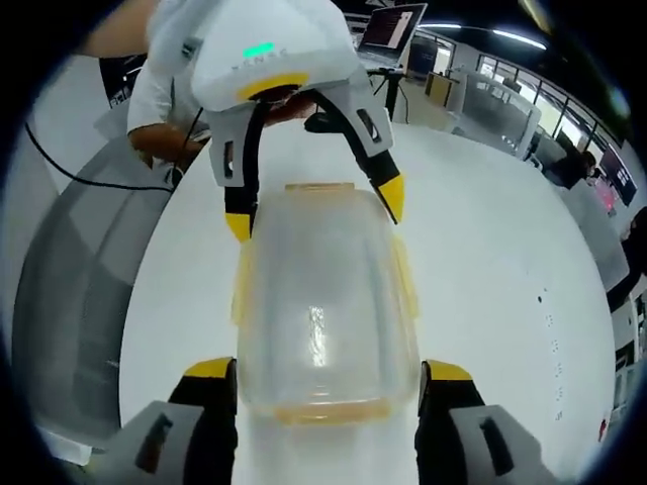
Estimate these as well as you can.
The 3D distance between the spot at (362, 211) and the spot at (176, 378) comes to 245 mm.
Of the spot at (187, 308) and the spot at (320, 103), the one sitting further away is the spot at (187, 308).
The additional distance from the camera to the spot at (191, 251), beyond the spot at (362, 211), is 57 mm.
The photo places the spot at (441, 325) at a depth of 187 mm.
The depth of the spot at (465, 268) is 224 mm.
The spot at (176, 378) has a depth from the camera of 152 mm.
